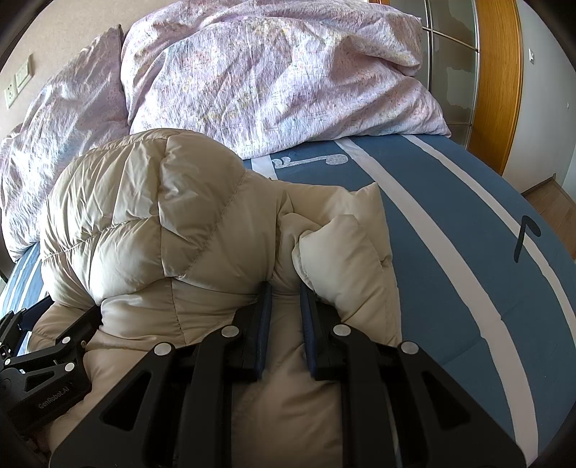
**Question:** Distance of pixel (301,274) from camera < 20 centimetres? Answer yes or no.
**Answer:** yes

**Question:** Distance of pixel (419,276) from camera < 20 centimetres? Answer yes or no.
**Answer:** yes

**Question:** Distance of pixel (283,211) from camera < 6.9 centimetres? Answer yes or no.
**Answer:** no

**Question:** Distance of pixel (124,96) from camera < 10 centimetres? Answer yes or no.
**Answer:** no

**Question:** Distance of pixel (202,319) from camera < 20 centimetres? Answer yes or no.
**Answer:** yes

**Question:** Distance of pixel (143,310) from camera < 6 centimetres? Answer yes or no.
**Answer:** no

